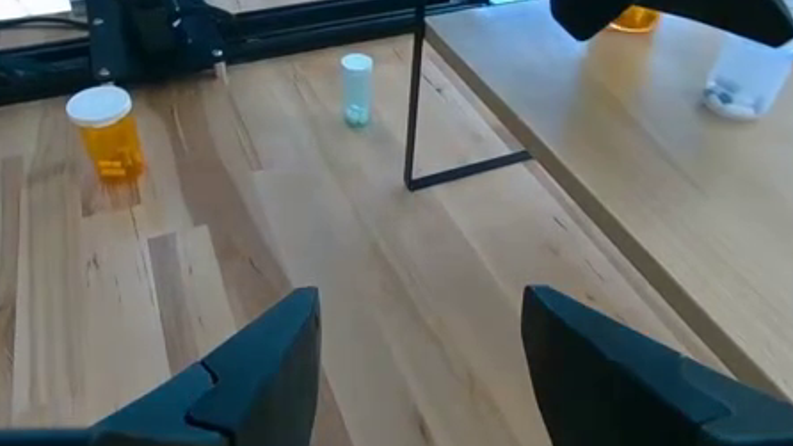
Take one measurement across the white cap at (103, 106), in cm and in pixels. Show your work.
Physical size ≈ 4.7 cm
Edge pixels: (66, 106), (130, 106)
Size in the image = 130 − 66 = 64 px
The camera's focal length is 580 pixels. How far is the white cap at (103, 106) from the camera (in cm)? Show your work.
Depth = focal length × physical size / size in the image = 580 × 4.7 / 64 = 42.6 cm
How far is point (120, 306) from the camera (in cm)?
37.8
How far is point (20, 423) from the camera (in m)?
0.319
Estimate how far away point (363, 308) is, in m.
0.383
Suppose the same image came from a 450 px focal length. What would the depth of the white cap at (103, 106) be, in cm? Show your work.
Depth = focal length × physical size / size in the image = 450 × 4.7 / 64 = 33.0 cm
